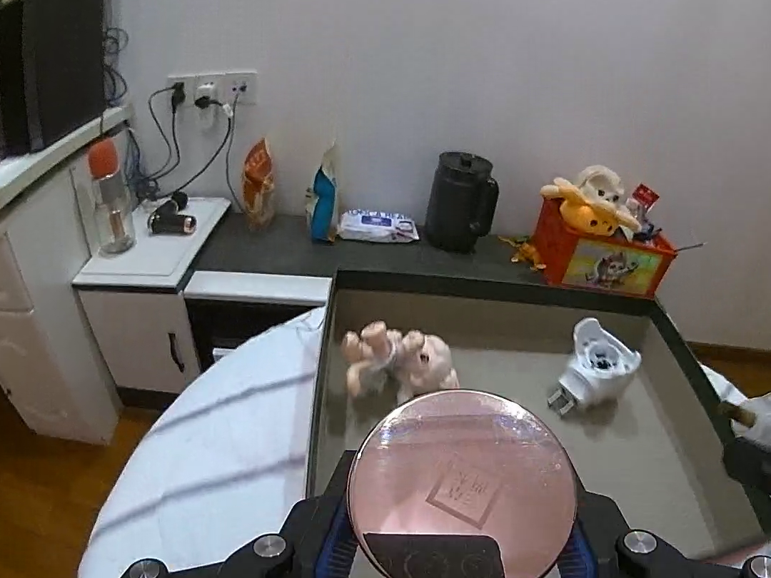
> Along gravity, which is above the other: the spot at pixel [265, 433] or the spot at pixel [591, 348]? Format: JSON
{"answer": "spot at pixel [591, 348]"}
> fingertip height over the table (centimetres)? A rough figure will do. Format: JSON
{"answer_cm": 12}
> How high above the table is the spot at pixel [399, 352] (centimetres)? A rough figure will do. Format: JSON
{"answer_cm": 5}
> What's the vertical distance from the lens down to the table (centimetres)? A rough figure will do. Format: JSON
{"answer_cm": 24}
